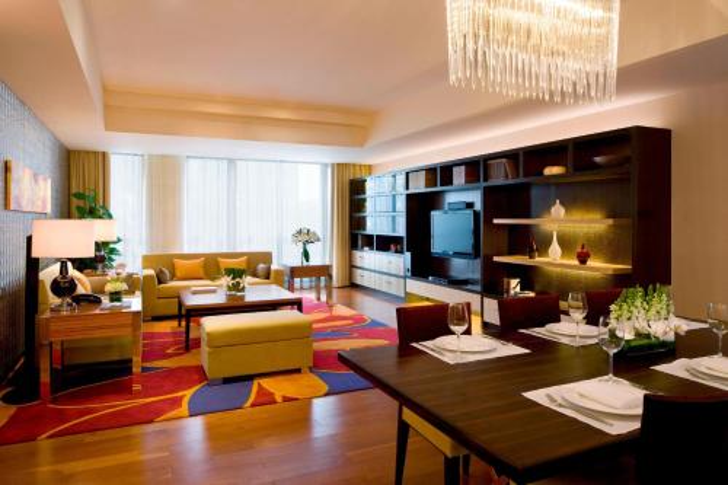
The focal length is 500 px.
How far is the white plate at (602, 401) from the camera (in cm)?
136.1
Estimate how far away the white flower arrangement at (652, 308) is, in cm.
194.3
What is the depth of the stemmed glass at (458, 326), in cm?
186.2
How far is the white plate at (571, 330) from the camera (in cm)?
225.8
